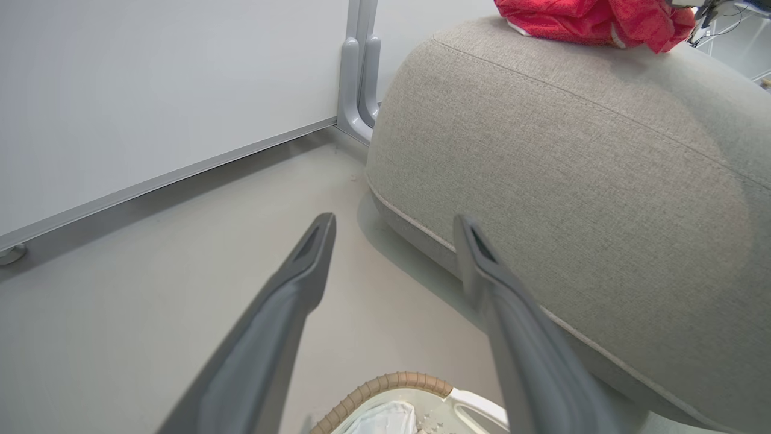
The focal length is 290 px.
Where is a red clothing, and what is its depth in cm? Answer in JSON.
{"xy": [619, 23], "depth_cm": 26.6}
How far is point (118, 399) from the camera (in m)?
0.286
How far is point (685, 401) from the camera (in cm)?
28.1
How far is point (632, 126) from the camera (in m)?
0.242
